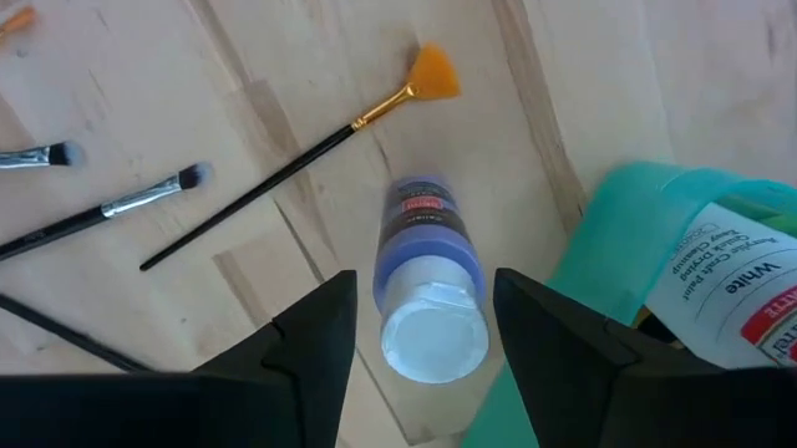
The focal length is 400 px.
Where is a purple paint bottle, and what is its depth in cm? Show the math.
Position in the image: (429, 269)
Edges: (372, 289), (482, 272)
Size in the image = sqrt((482 - 372)**2 + (289 - 272)**2) = 111 px
True size ~ 3.1 cm
Distance = focal length * true size / size in the image = 400 * 3.1 / 111 = 11.2 cm
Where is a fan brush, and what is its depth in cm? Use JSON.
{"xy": [429, 72], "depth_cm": 16.7}
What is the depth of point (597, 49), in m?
0.164
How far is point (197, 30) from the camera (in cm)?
16.3
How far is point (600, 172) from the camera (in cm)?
18.2
